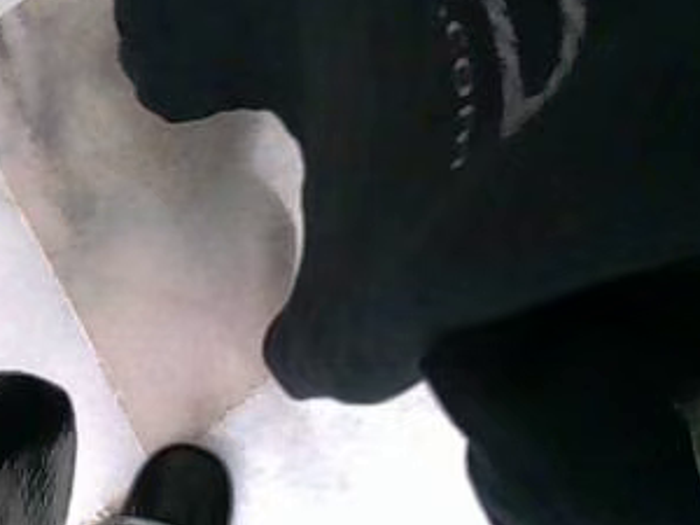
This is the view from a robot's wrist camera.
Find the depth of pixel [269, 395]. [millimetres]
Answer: Maybe 617 mm.
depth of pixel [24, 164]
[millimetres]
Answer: It's roughly 611 mm from the lens.
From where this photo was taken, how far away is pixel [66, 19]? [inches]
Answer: Estimated at 24.5 in.
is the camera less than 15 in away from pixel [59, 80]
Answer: no
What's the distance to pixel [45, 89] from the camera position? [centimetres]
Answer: I'd estimate 61.7 cm.
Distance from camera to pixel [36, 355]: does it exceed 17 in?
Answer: yes
